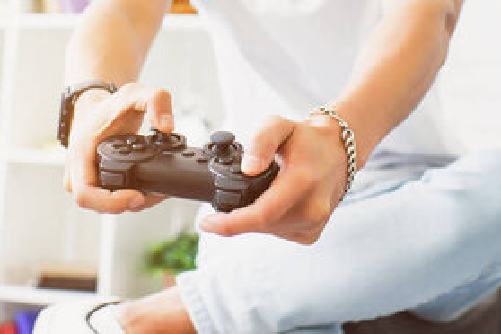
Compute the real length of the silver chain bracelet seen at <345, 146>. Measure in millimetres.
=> Estimated 71 millimetres.
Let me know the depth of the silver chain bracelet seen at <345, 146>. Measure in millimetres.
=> 810 millimetres or so.
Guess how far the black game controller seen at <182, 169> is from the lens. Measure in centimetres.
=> Its depth is about 78.9 centimetres.
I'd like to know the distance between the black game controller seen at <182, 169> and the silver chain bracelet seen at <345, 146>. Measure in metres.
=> Looks like 0.134 metres.
